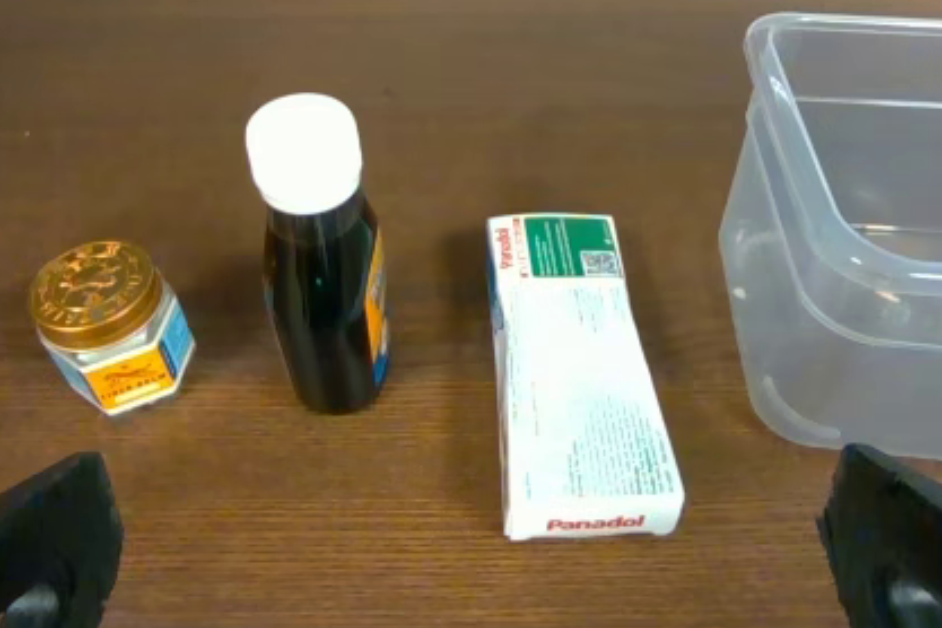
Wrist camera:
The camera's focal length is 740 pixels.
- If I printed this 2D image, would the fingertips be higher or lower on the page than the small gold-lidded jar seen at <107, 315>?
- Lower.
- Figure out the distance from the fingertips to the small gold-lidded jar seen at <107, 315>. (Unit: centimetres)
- Roughly 17.6 centimetres.
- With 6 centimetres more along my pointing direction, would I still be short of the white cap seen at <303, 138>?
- Yes.
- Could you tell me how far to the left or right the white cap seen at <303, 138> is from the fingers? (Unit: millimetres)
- 47 millimetres to the left.
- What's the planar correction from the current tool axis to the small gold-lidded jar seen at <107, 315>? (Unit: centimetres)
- 11.6 centimetres to the left; 5.2 centimetres down.
